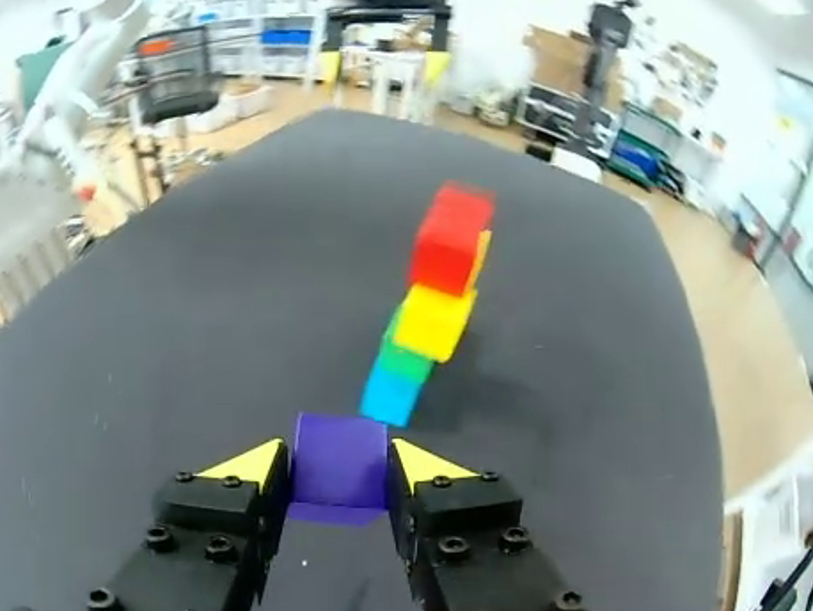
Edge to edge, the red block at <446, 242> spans 2.8 centimeters.
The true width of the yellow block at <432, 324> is 3.2 centimeters.
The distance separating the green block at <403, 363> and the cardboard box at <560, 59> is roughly 395.3 centimeters.
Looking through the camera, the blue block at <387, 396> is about 22.0 centimeters away.
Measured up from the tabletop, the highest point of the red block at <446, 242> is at 11.8 centimeters.
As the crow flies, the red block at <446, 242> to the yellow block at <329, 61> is 26.1 centimeters.
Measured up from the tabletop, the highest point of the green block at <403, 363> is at 5.3 centimeters.
